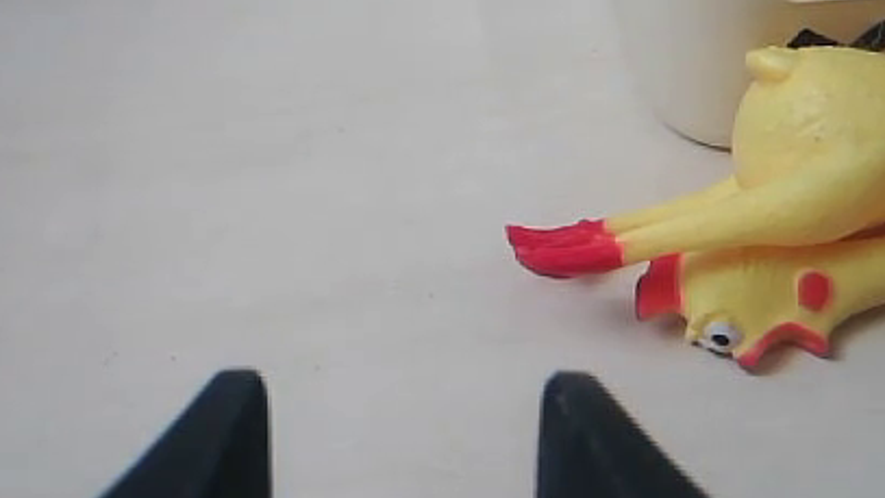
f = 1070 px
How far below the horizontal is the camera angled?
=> 47°
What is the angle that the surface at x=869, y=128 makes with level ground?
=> 29°
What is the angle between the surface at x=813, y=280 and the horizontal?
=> 44°
